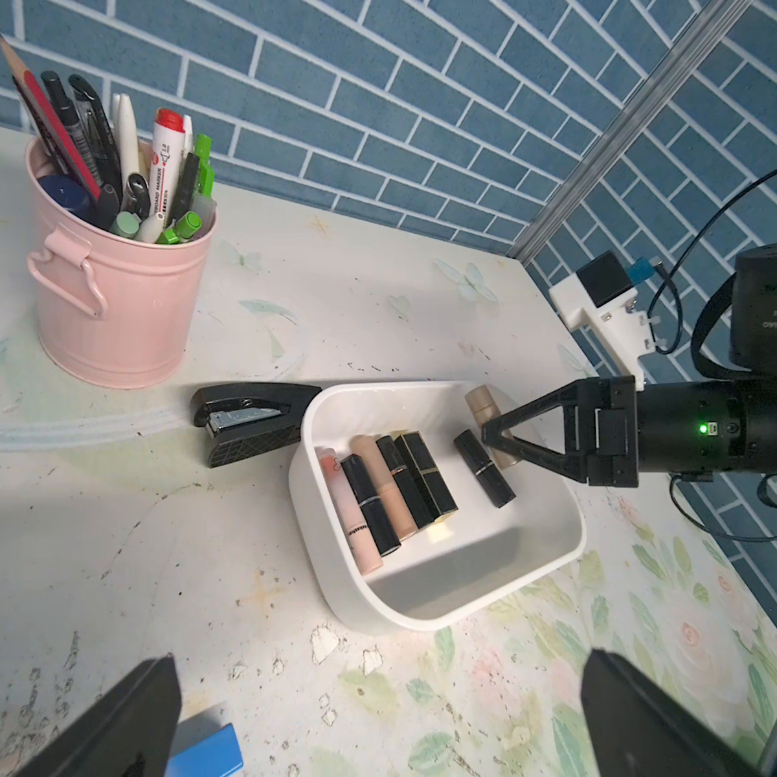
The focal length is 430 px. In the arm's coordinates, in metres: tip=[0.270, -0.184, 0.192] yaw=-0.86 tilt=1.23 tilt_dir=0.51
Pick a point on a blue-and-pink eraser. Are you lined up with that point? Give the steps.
Blue-and-pink eraser: at (203, 750)
Going straight down, the gripper lands at: (202, 745)
Error right in the image ≈ 0.001 m
Error up in the image ≈ -0.002 m
Image right, in the arm's axes = (cos(yaw), sin(yaw)) = (cos(-0.86), sin(-0.86)) = (0.652, -0.758)
Image up, in the arm's axes = (-sin(yaw), cos(yaw)) = (0.758, 0.652)
Move = error right × image right + error up × image up = 0.001 × (0.652, -0.758) + (-0.002) × (0.758, 0.652) = (-0.001, -0.002) m
Target = tip + move = (0.270, -0.184) + (-0.001, -0.002) = (0.269, -0.186) m
Distance to move = √((-0.001)² + (-0.002)²) = 0.002 m
Lined up (within 0.02 m)? 0.002 < 0.02, so yes
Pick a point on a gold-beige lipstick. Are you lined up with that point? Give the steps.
Gold-beige lipstick: at (482, 404)
Going straight down, the gripper lands at: (202, 745)
Error right in the image ≈ 0.155 m
Error up in the image ≈ 0.217 m
Image right, in the arm's axes = (cos(yaw), sin(yaw)) = (cos(-0.86), sin(-0.86)) = (0.652, -0.758)
Image up, in the arm's axes = (-sin(yaw), cos(yaw)) = (0.758, 0.652)
Move = error right × image right + error up × image up = 0.155 × (0.652, -0.758) + 0.217 × (0.758, 0.652) = (0.266, 0.024) m
Target = tip + move = (0.270, -0.184) + (0.266, 0.024) = (0.536, -0.160) m
Distance to move = √(0.266² + 0.024²) = 0.267 m
Lined up (within 0.02 m)? 0.267 ≥ 0.02, so no
